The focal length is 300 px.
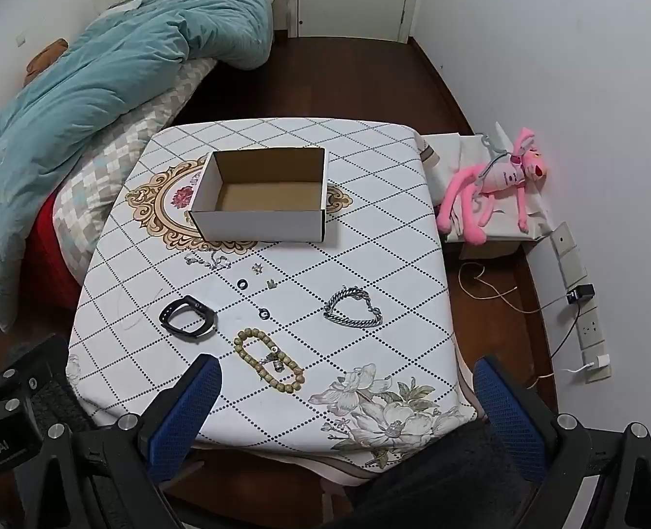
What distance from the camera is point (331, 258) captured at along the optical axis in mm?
407

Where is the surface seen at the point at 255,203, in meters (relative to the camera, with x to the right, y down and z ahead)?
(-0.107, -0.094, 0.447)

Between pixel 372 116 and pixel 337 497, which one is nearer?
pixel 337 497

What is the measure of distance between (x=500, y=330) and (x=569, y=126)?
25.25 inches

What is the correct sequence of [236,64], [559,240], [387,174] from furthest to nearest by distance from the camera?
[236,64] → [559,240] → [387,174]

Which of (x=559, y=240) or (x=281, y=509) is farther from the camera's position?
(x=559, y=240)

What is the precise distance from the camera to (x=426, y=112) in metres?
1.345

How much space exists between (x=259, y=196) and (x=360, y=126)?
0.260 metres

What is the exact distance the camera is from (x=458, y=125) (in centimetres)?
126.5

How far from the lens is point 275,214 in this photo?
0.365 meters

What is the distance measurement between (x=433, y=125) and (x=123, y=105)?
1304 millimetres

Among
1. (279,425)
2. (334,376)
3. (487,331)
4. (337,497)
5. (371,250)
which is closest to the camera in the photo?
(279,425)

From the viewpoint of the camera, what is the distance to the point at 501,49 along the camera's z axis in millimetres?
769

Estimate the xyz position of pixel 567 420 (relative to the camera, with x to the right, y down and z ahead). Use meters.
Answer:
(0.068, 0.045, 0.056)

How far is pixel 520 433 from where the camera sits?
0.065 meters

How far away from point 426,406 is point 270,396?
183 mm

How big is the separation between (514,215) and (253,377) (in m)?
0.830

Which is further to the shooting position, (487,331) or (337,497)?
(487,331)

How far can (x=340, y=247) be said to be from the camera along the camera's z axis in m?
0.415

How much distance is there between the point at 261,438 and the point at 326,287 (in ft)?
0.672

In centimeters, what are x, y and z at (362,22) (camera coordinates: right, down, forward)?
(23.8, -184.5, 172.7)

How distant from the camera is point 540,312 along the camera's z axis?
0.738 m

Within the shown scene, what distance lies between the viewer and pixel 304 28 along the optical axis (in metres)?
1.786
